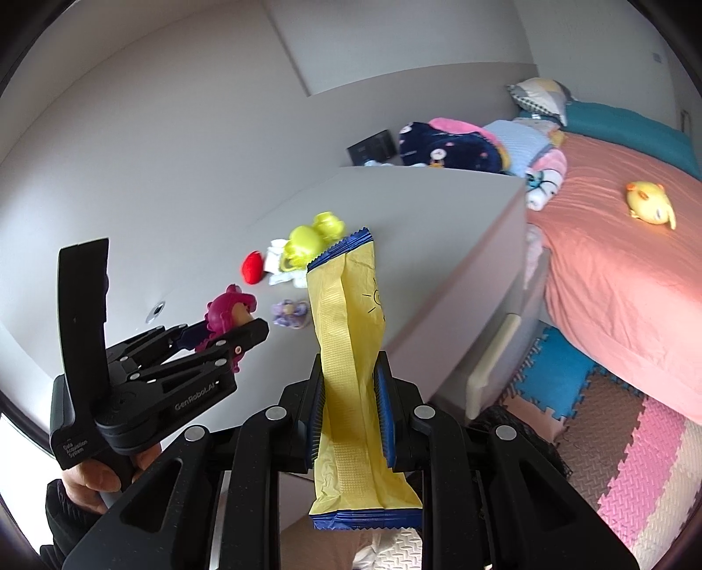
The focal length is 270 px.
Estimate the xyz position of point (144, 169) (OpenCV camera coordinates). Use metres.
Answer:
(-0.431, -0.262, 0.392)

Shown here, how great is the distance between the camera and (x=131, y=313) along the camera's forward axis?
1.549ft

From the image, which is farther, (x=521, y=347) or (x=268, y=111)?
(x=521, y=347)

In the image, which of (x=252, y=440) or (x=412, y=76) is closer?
(x=252, y=440)

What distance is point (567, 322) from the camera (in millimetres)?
670

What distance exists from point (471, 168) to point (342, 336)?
1.984ft

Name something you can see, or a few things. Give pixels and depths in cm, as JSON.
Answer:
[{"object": "yellow snack wrapper", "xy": [346, 350], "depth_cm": 11.1}]

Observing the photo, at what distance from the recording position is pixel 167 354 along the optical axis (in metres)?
0.176

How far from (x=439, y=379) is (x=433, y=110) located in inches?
37.37

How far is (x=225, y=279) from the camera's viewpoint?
43.5 cm

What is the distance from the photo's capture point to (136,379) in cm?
11.2

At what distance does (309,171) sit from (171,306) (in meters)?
0.461

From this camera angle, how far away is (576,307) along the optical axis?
2.010ft

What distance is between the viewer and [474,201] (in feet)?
1.079

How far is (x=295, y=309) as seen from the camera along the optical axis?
287 millimetres

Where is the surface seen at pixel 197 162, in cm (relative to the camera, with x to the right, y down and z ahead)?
(-33.2, -28.8, 46.1)

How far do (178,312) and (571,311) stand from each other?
1.036 metres

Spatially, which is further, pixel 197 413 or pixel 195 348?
pixel 195 348
